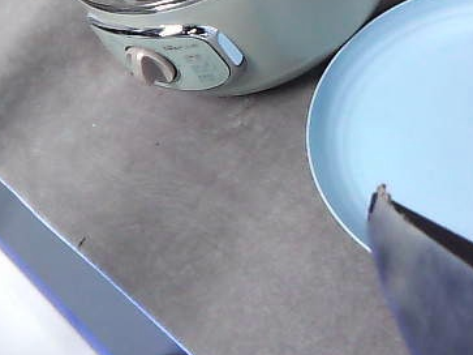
- the plate near 443,106 from gripper fingertips (m): 0.307
